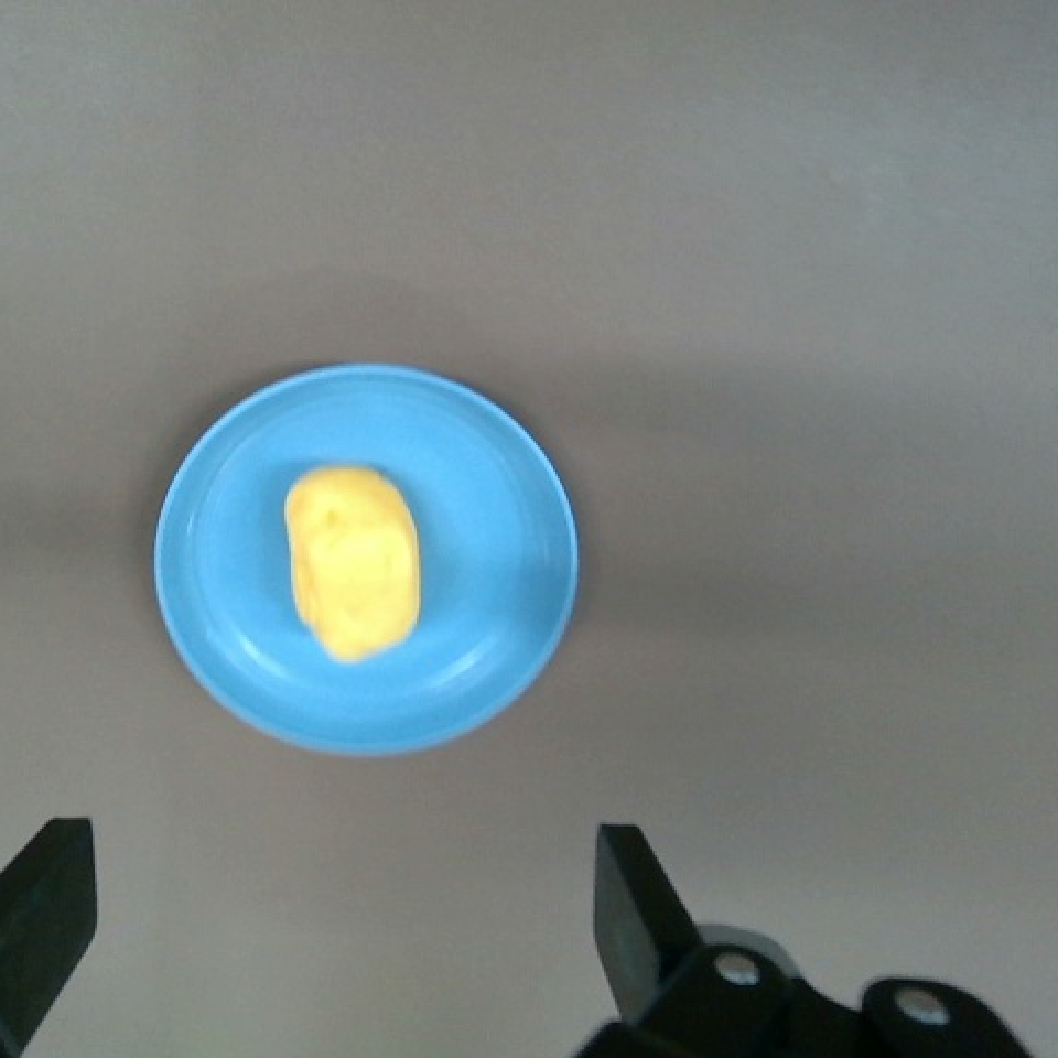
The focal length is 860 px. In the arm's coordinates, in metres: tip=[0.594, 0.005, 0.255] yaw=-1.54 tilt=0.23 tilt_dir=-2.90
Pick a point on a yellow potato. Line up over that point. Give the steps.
Yellow potato: at (351, 530)
Where the gripper would land: (353, 499)
Gap right in the picture ~ -0.001 m
Gap up in the picture ~ -0.011 m
Picture right, in the arm's axes = (cos(yaw), sin(yaw)) = (cos(-1.54), sin(-1.54)) = (0.031, -1.000)
Picture up, in the arm's axes = (-sin(yaw), cos(yaw)) = (1.000, 0.031)
Move = gap right * picture right + gap up * picture up = -0.001 * (0.031, -1.000) + (-0.011) * (1.000, 0.031) = (-0.011, 0.001) m
Target = tip + move = (0.594, 0.005) + (-0.011, 0.001) = (0.583, 0.006) m
Distance to move = sqrt((-0.011)**2 + 0.001**2) = 0.011 m
Lined up before the move (within 0.02 m)? 0.011 < 0.02, so yes
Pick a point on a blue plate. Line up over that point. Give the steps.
Blue plate: at (499, 549)
Where the gripper would land: (353, 499)
Gap right in the picture ~ 0.069 m
Gap up in the picture ~ -0.036 m
Picture right, in the arm's axes = (cos(yaw), sin(yaw)) = (cos(-1.54), sin(-1.54)) = (0.031, -1.000)
Picture up, in the arm's axes = (-sin(yaw), cos(yaw)) = (1.000, 0.031)
Move = gap right * picture right + gap up * picture up = 0.069 * (0.031, -1.000) + (-0.036) * (1.000, 0.031) = (-0.034, -0.070) m
Target = tip + move = (0.594, 0.005) + (-0.034, -0.070) = (0.560, -0.065) m
Distance to move = sqrt((-0.034)**2 + (-0.070)**2) = 0.078 m
Lined up before the move (within 0.02 m)? 0.078 >= 0.02, so no
